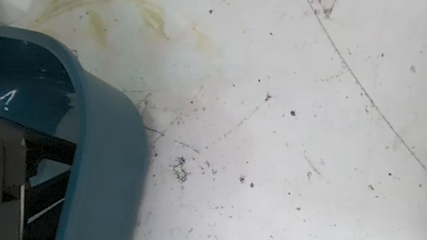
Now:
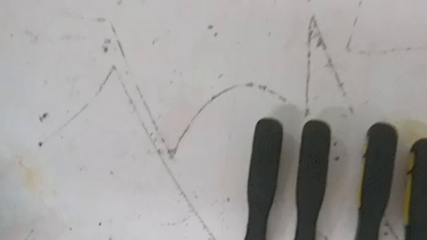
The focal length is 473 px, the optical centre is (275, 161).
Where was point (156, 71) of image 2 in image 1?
out of view
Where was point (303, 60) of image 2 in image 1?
out of view
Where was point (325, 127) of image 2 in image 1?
out of view
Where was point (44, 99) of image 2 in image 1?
out of view
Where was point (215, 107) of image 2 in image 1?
out of view
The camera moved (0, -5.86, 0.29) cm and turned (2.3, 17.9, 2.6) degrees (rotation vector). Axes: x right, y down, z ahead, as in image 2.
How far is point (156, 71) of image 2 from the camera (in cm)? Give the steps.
Match in image 1: out of view, so can't triangulate
Depth: about 25.2 cm
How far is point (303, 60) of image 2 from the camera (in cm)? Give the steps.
Match in image 1: out of view, so can't triangulate
Depth: about 24.9 cm
